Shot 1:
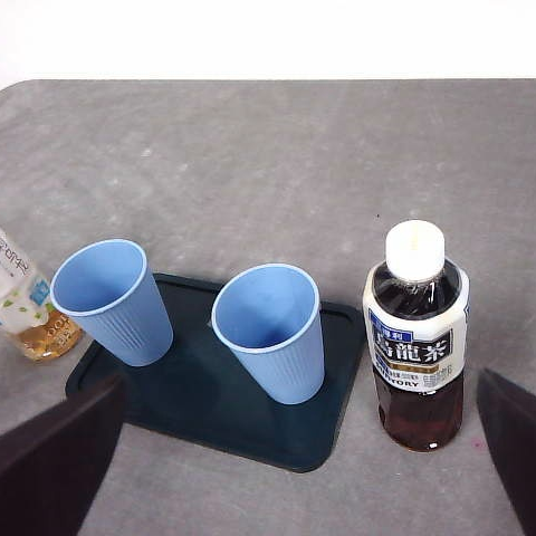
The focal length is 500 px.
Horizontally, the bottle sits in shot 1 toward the right.
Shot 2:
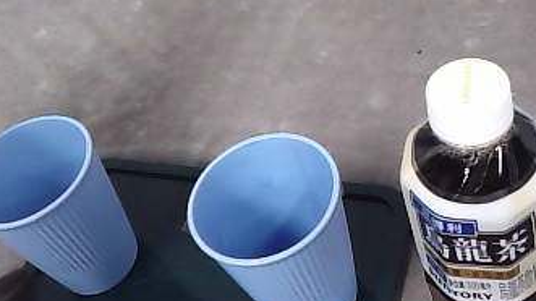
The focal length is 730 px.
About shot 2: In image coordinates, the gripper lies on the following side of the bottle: left.
